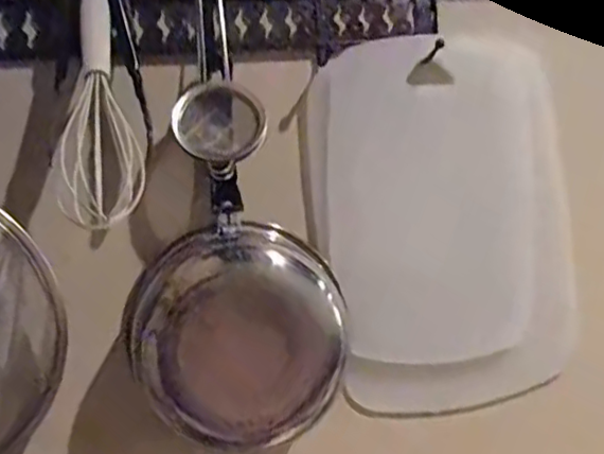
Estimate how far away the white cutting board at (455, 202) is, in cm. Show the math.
Edges: (431, 35), (431, 417)
True size ≈ 35.6 cm
Size in pixels = 417 - 35 = 382 px
Focal length ≈ 710 px
Distance = focal length · true size / size in pixels = 710 · 35.6 / 382 = 66.2 cm
